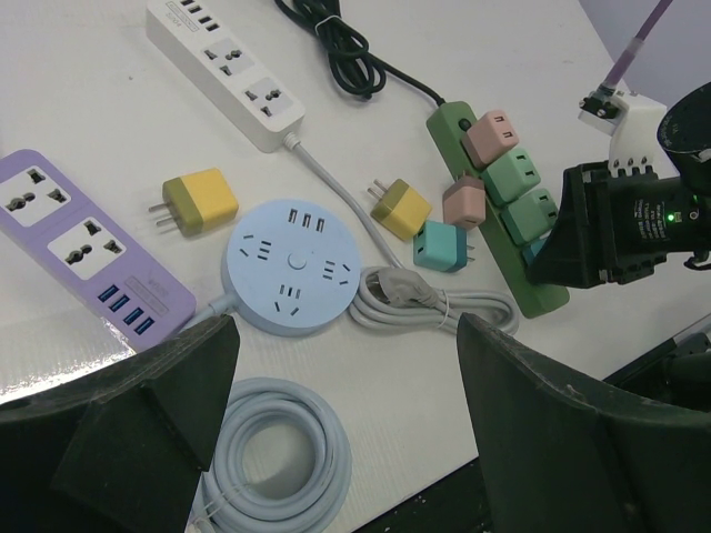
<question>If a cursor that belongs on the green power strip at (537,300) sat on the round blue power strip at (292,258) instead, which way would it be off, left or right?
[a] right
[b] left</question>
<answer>b</answer>
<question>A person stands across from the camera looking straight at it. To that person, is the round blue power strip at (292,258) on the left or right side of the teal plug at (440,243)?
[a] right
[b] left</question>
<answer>a</answer>
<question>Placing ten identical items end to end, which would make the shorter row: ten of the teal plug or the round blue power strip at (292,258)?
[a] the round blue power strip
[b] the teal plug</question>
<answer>b</answer>
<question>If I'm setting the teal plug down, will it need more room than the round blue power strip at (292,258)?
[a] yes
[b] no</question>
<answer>b</answer>
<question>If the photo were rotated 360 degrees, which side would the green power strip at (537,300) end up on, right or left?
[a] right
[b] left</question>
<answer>a</answer>
